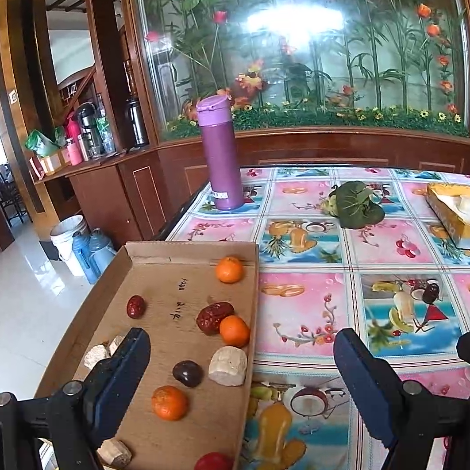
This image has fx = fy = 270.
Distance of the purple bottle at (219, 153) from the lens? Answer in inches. 18.7 in
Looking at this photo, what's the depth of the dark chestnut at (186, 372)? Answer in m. 0.230 m
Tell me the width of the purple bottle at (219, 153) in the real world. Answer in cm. 5.9 cm
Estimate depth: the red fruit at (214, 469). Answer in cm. 15.2 cm
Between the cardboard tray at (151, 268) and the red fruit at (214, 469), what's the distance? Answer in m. 0.299 m
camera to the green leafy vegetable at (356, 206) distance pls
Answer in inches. 16.6 in
